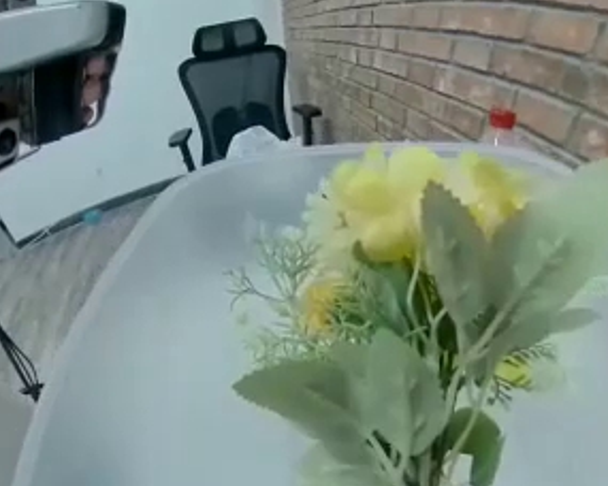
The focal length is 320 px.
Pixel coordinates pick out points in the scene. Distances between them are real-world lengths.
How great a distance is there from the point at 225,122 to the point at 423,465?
1.816m

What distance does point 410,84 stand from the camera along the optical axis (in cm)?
71.1

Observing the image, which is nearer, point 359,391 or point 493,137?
point 359,391

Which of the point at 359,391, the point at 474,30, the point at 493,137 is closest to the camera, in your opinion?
the point at 359,391

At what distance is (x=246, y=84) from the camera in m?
1.665

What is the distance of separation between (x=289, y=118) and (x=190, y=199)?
1855 millimetres

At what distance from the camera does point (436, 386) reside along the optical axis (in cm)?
8.7

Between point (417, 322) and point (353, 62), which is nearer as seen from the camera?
point (417, 322)

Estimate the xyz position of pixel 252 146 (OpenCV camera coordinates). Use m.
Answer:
(-0.231, -0.423, 1.501)

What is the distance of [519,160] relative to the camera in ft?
0.614

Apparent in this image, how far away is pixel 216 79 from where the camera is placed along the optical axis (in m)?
1.643

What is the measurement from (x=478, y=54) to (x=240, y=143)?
114.5 centimetres

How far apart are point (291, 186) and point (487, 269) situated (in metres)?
0.156

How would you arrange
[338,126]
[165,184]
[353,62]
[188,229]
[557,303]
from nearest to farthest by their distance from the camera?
[557,303] → [188,229] → [353,62] → [338,126] → [165,184]

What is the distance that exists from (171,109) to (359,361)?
111.32 inches

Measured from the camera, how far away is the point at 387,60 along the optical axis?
811 mm

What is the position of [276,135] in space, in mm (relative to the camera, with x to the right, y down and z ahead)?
(-156, -555, 1759)

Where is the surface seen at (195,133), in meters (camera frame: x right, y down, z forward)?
(-0.843, -0.837, 2.603)

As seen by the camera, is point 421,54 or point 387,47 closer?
point 421,54

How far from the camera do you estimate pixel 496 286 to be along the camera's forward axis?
0.084 metres

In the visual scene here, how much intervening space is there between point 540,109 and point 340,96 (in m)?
1.005

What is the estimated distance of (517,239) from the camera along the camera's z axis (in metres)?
0.085

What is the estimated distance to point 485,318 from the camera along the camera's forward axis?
0.276 ft
